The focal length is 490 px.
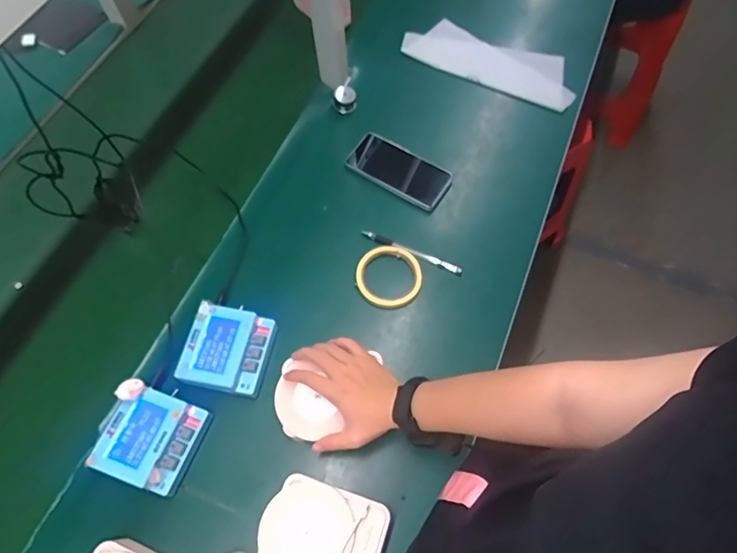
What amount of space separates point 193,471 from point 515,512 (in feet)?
1.423

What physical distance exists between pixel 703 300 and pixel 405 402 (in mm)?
1389

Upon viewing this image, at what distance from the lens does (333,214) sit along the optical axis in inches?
29.95

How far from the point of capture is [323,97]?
839mm

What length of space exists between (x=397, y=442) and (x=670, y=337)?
4.204ft

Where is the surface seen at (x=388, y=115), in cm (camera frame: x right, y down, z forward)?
(3.5, -27.5, 83.0)

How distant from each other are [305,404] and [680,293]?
1.403m

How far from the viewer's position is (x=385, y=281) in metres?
0.711

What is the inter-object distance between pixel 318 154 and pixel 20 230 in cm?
49.9

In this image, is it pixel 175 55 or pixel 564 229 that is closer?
pixel 175 55

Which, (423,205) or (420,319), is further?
(423,205)

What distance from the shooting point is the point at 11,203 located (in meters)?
0.806

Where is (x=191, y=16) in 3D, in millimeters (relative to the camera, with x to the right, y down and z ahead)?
(-351, -520, 989)

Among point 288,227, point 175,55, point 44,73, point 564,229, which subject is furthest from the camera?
point 564,229

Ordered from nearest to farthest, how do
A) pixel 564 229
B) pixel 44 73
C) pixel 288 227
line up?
1. pixel 288 227
2. pixel 44 73
3. pixel 564 229

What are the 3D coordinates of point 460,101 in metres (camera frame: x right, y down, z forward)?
(0.156, -0.296, 0.819)

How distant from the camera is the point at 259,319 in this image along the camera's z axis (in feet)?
2.154

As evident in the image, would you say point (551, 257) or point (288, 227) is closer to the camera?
point (288, 227)

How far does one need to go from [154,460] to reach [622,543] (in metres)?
0.513

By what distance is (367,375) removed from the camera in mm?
581

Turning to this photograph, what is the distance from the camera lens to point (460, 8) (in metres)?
1.205

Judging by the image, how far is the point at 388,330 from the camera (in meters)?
0.678

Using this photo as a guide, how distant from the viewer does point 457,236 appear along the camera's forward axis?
29.12 inches
